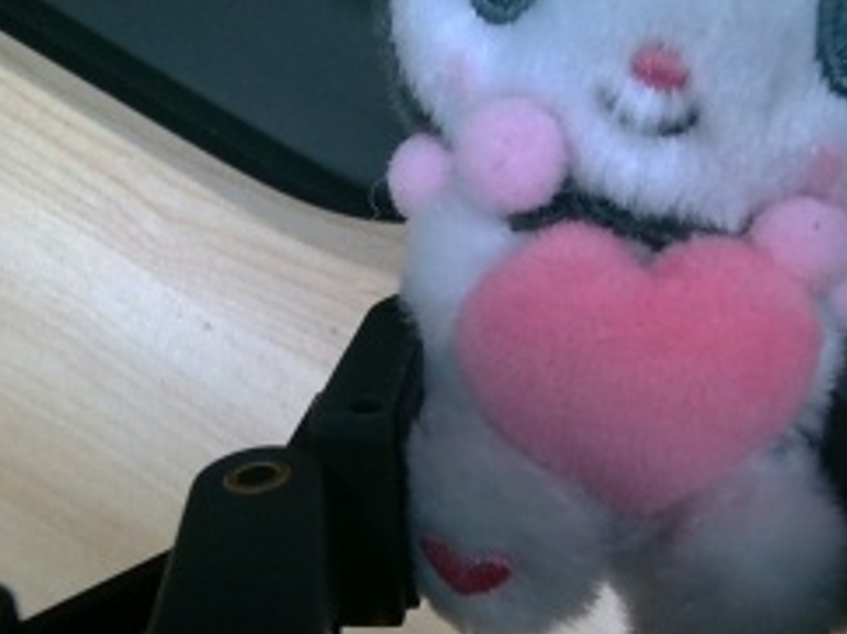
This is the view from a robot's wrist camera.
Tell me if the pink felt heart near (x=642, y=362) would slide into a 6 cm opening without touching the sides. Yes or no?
Yes.
